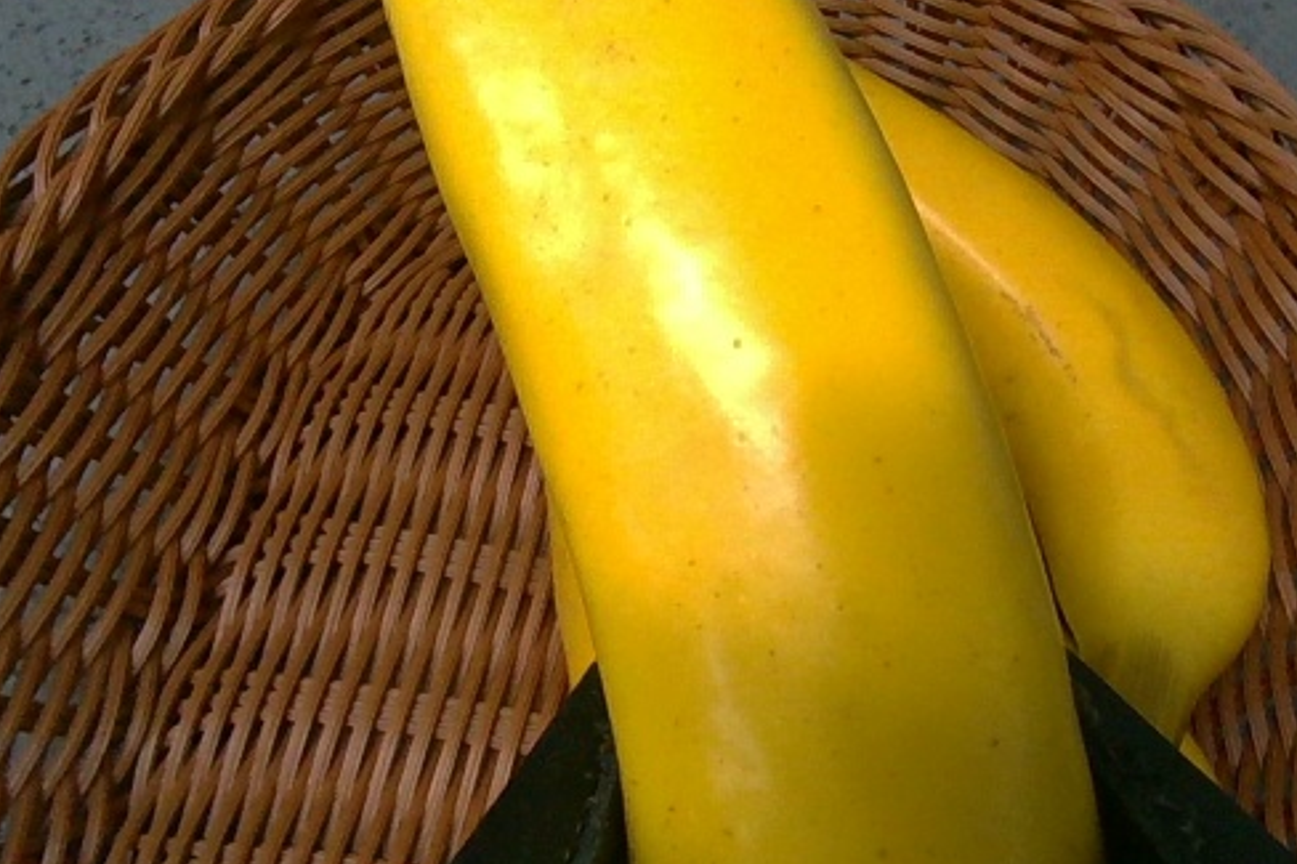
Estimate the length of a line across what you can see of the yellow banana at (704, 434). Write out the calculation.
True size ≈ 3.4 cm
Edge pixels: (542, 474), (973, 369)
Size in the image = √((973 − 542)² + (474 − 369)²) = 444 px
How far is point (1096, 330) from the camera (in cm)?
19.0
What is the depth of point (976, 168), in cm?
20.6
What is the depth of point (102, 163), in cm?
18.2
